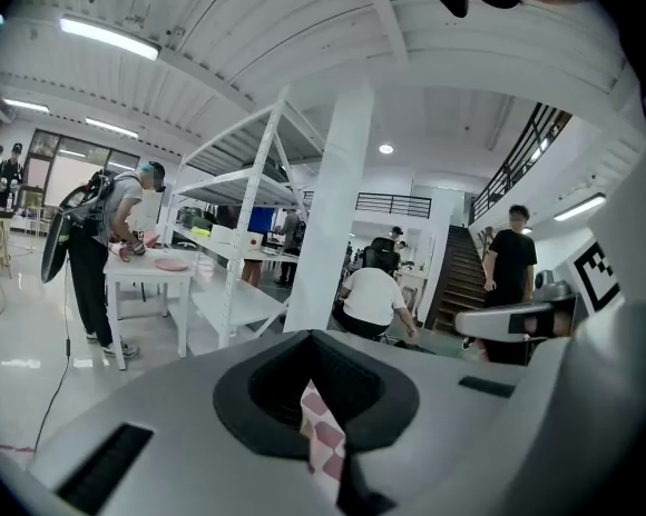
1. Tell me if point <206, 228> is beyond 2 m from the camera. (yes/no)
No
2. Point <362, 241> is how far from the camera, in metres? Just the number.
6.70
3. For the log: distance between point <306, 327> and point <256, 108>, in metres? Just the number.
2.61
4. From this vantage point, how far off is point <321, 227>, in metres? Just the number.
1.01
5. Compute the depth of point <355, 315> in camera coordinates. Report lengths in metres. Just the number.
1.37
